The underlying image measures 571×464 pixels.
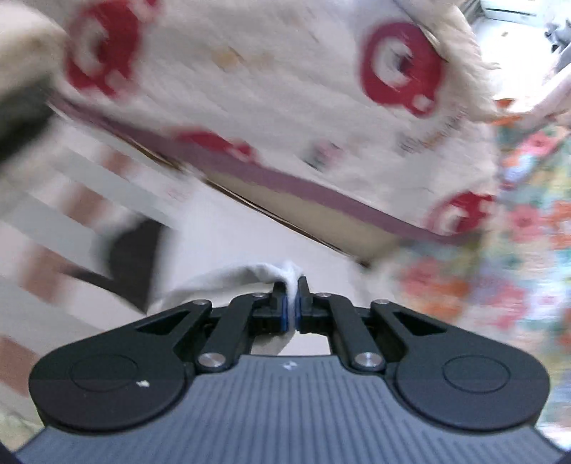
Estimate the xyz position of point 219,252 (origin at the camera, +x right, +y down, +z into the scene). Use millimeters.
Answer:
(-119, 55, 451)

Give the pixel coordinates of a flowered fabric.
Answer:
[528,221]

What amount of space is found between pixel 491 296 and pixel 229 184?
2.766ft

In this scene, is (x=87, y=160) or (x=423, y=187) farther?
(x=423, y=187)

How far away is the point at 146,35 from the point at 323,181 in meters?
0.494

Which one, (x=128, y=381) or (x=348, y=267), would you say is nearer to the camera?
(x=128, y=381)

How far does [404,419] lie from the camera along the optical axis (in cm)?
3.8

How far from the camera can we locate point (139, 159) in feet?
1.522

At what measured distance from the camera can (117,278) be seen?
0.293 meters

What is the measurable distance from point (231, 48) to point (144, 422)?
0.515m

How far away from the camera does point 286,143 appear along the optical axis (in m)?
0.537

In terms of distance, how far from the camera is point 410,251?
75.1 cm

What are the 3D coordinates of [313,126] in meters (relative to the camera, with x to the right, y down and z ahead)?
(0.054, -0.194, 0.519)

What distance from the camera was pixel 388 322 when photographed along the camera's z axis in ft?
0.255

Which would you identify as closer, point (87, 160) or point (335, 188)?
point (87, 160)

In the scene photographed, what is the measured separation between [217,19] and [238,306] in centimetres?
48.6

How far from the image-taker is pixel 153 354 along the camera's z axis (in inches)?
2.24

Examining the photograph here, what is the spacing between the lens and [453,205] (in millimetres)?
640
